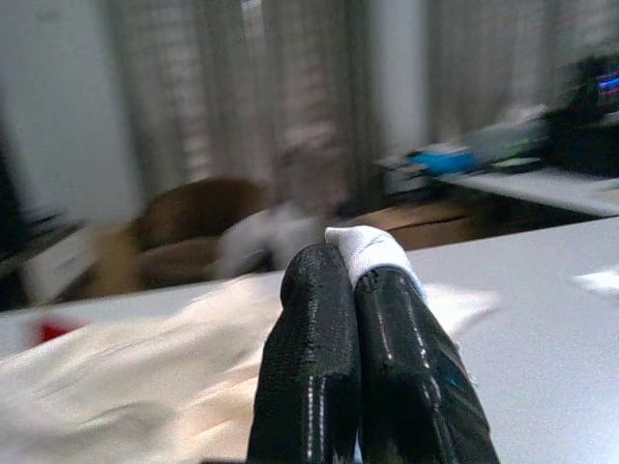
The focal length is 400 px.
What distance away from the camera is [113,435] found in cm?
29.9

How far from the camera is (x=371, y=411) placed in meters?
0.062

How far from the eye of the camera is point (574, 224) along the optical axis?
86.6cm

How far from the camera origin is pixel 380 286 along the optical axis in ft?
0.242

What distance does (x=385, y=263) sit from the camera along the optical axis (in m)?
0.080

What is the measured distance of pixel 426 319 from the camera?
0.067 meters

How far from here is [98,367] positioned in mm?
342

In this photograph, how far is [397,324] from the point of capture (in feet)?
0.212

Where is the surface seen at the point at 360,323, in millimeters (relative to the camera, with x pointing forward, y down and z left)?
(69, 16, -8)

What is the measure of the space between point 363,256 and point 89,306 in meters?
0.805

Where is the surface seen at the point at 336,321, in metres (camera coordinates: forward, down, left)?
(0.065, 0.015, -0.004)

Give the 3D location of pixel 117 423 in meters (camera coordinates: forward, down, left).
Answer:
(0.306, 0.151, 0.154)

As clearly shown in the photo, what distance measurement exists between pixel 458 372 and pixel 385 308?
1.5 cm

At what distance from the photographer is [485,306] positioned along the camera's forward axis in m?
0.595
